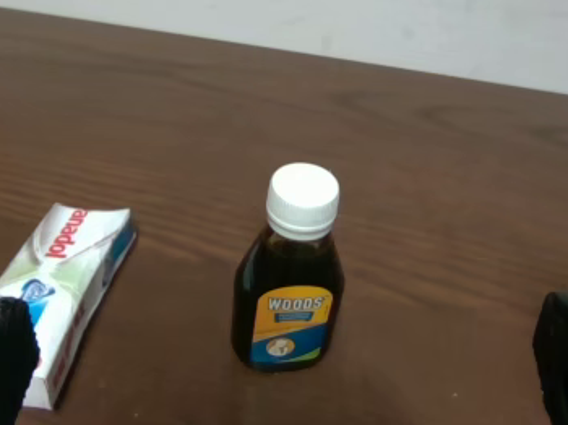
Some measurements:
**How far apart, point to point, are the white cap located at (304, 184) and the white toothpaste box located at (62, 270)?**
14.2cm

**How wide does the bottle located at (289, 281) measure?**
4.6cm, roughly.

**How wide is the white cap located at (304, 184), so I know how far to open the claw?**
It's about 2.9cm across.

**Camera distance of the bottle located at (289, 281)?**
The camera is 23.1cm from the bottle located at (289, 281).

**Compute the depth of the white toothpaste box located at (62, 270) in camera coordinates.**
Approximately 27.3cm.

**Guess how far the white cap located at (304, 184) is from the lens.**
Roughly 22.1cm.

